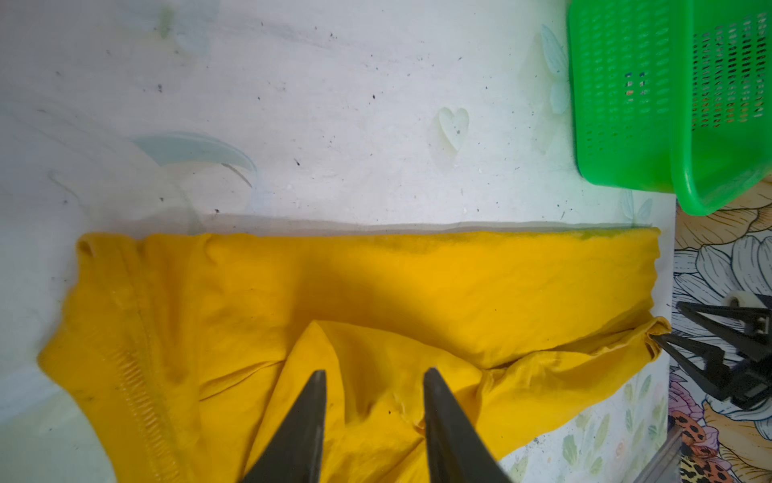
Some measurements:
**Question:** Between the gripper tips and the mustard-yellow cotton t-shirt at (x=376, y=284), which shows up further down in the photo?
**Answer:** The gripper tips.

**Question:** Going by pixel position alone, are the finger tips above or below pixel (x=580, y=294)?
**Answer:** Below.

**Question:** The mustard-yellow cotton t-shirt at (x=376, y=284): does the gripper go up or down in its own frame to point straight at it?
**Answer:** Down.

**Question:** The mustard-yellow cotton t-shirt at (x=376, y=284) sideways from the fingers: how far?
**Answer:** 0.2 cm to the right.

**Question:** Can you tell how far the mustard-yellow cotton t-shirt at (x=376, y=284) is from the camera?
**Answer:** Approximately 19.1 cm.

